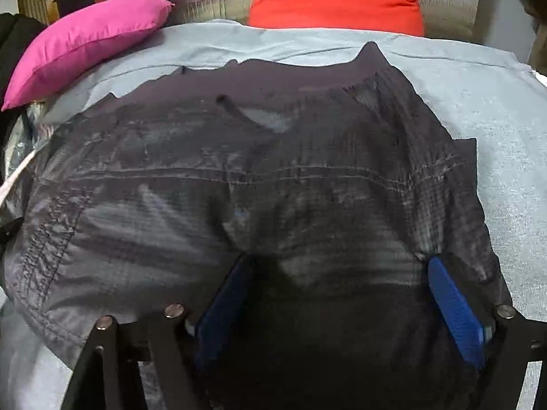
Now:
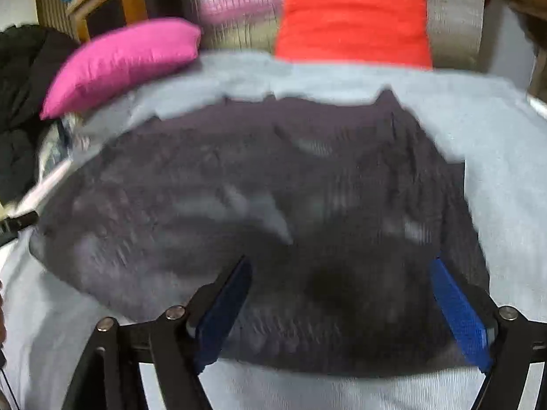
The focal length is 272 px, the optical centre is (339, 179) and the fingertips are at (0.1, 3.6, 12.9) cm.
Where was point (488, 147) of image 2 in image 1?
[499, 123]
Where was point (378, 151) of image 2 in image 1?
[365, 127]
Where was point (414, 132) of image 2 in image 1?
[411, 101]
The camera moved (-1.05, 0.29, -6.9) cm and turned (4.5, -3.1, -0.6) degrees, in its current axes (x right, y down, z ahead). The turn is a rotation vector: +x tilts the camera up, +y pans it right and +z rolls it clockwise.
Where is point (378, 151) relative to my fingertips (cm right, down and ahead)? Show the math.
In image 1: (365, 127)
Lens distortion: small
Without the rotation = (365, 127) rotated by (-4.5, 3.1, 0.6) degrees = (380, 149)
Parallax in x = 380 - 378 = 2 px, too small to triangulate
Estimated depth: about 24.4 cm
Right of the camera = (x - centre x) * depth / focal length = (378 - 339) * 24.4 / 272 = 3.5 cm
Down from the camera = (y - centre y) * depth / focal length = (151 - 179) * 24.4 / 272 = -2.5 cm
Offset = (right, down, depth) - fingertips = (3.5, -2.5, 24.4) - (0.1, 3.6, 12.9) = (3.4, -6.1, 11.5) cm
Is that point where the fingertips would close? no
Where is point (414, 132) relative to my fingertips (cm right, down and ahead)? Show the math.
In image 1: (411, 101)
Lens distortion: small
Without the rotation = (411, 101) rotated by (-4.5, 3.1, 0.6) degrees = (426, 123)
Parallax in x = 426 - 414 = 12 px
Pixels from centre = 426 - 339 = 87 px
Depth = (focal length * move right - pixels from centre * move ahead) / parallax = (272 * (-1.05) - 87 * (-6.9)) / 12 = (-285.6 - (-600.3)) / 12 = 314.7 / 12 = 26.2 cm
Right of the camera: about 7.5 cm
Down from the camera: about -4.8 cm
Offset = (right, down, depth) - fingertips = (7.5, -4.8, 26.2) - (0.1, 3.6, 12.9) = (7.4, -8.4, 13.3) cm
Is that point where the fingertips would close? no
